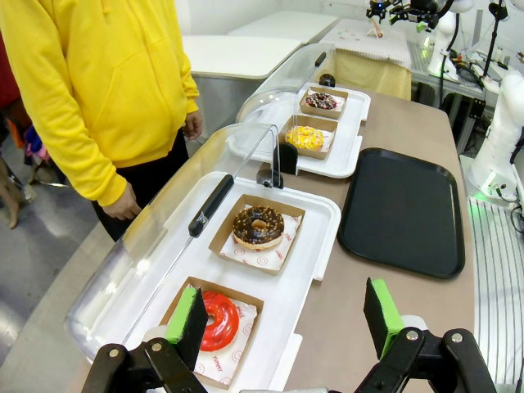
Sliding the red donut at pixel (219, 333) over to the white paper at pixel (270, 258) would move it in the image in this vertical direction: up.
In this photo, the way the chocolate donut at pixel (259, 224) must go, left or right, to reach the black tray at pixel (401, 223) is right.
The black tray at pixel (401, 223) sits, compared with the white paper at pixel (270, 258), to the right in the photo.
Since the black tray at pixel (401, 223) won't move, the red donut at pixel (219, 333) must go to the right in the image to meet it.
